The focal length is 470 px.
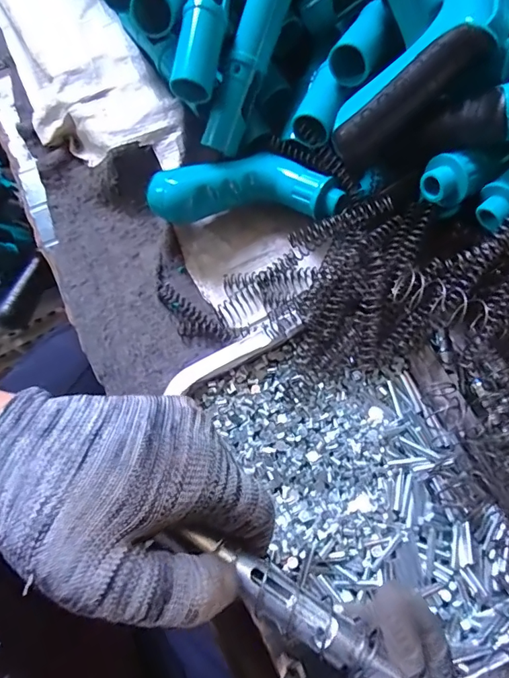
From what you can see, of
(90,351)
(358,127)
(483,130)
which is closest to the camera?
(483,130)

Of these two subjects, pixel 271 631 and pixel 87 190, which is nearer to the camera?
pixel 271 631

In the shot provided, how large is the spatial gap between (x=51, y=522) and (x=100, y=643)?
28.3 centimetres

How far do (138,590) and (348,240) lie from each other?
25.1cm

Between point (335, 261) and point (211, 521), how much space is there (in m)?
0.208

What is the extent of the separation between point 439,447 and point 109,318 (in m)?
0.254

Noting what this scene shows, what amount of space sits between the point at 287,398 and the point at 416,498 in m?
0.106

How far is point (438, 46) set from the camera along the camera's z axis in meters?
0.265

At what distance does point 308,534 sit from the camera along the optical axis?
0.299m

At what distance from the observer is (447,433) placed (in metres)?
0.309

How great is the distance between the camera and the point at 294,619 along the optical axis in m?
0.189

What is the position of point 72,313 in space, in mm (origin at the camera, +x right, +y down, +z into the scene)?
(-140, -20, 361)

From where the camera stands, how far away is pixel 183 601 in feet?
0.540

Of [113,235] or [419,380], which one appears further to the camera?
[113,235]

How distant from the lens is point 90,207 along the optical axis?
384 mm

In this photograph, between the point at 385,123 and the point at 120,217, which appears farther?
the point at 120,217

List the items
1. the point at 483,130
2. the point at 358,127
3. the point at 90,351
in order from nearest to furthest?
the point at 483,130 → the point at 358,127 → the point at 90,351

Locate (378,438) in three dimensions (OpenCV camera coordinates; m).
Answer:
(0.084, 0.068, 0.316)

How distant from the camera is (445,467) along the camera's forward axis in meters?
0.304

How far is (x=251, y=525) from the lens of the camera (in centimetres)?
19.6

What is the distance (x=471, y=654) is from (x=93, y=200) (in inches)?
16.26

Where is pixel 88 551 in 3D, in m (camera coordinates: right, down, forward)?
(-0.057, 0.073, 0.163)

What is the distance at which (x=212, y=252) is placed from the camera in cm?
37.5
